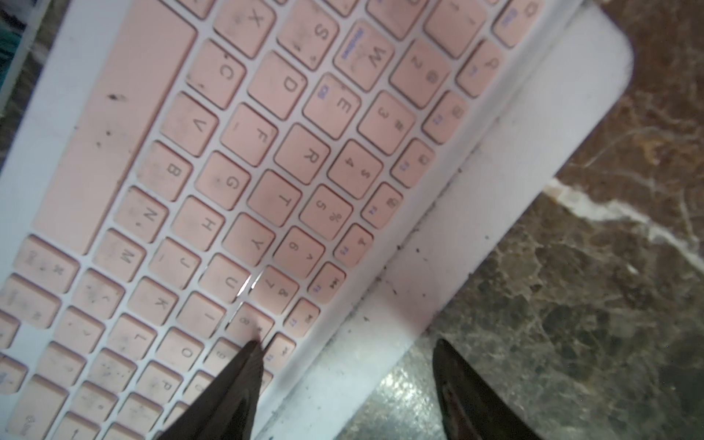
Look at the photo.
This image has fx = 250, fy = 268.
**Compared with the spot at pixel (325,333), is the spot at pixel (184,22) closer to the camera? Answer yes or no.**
yes

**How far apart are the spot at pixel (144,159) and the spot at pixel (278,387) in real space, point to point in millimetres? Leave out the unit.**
93

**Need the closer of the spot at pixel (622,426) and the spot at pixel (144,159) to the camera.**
spot at pixel (144,159)

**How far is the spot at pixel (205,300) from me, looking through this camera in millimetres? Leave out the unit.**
91

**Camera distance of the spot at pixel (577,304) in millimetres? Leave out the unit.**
103

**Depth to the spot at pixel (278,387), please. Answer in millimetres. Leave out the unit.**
101

